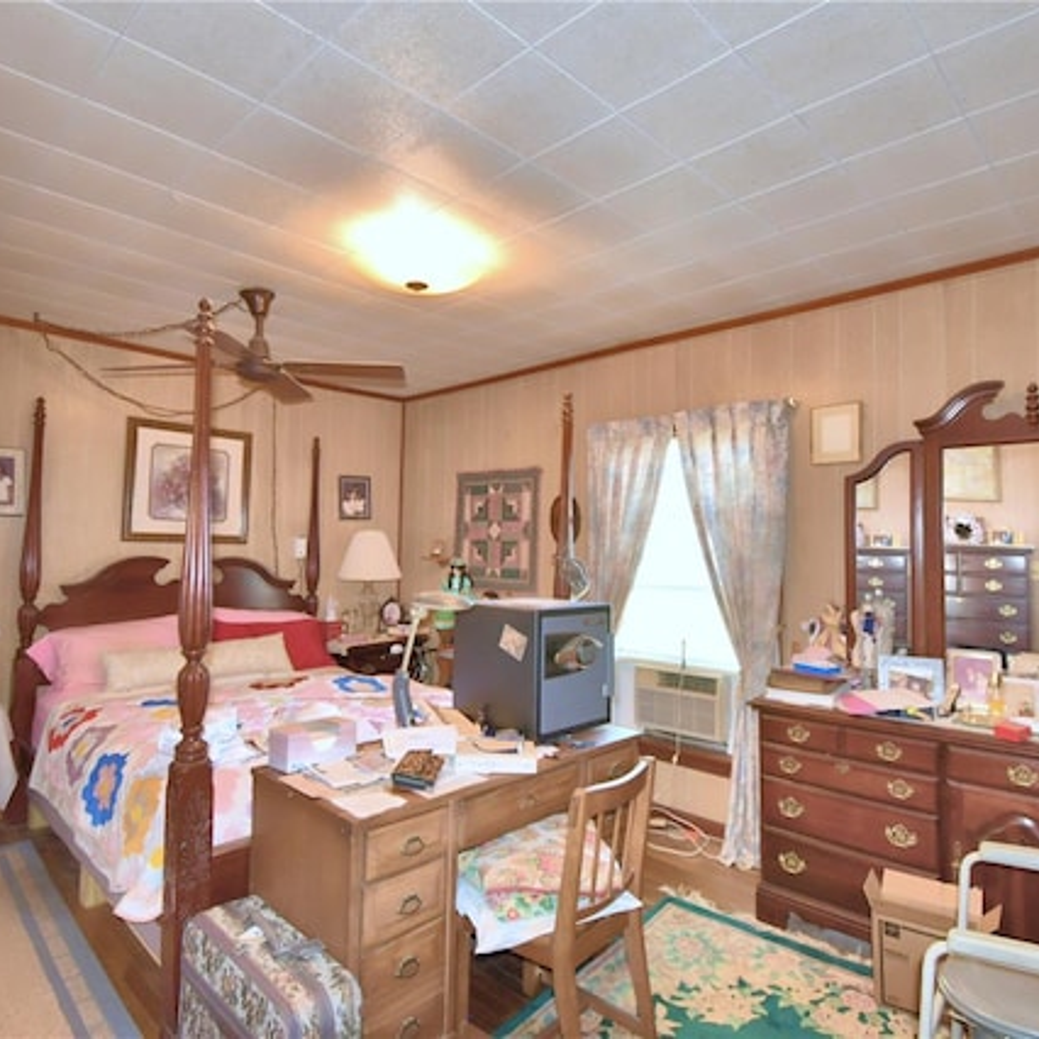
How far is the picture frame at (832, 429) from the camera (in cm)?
318.6
